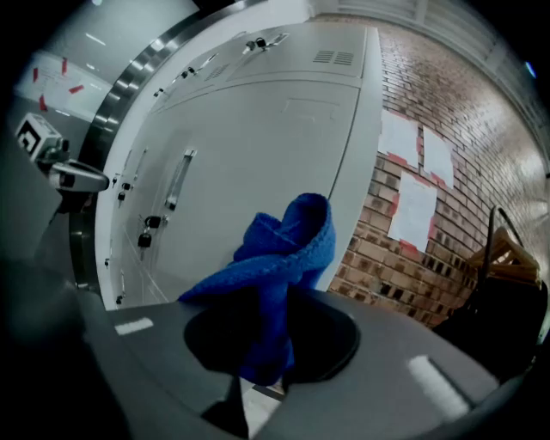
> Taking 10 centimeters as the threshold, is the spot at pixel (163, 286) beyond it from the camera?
Yes.
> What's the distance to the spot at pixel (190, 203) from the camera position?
The estimated depth of the spot at pixel (190, 203) from the camera is 16.6 centimeters.
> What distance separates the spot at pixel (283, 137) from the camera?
Measured from the camera, the spot at pixel (283, 137) is 13.0 centimeters away.
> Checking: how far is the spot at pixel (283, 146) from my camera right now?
The camera sees the spot at pixel (283, 146) at a depth of 12.9 centimeters.
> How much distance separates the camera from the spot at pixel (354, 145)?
The depth of the spot at pixel (354, 145) is 10.6 centimeters.
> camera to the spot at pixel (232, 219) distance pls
From the viewpoint of this photo, the spot at pixel (232, 219) is 14.0 centimeters away.
